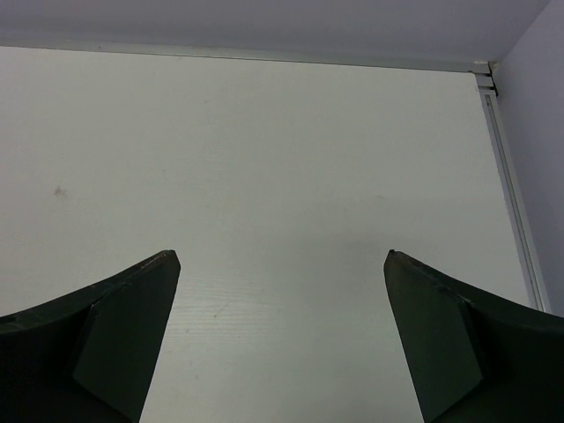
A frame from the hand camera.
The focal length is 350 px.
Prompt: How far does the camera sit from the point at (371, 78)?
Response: 56.1 centimeters.

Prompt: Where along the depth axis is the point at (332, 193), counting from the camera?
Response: 47.6 centimeters.

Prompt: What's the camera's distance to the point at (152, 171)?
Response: 48.0 centimeters.

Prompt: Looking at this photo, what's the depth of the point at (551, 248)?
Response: 47.4 centimeters.

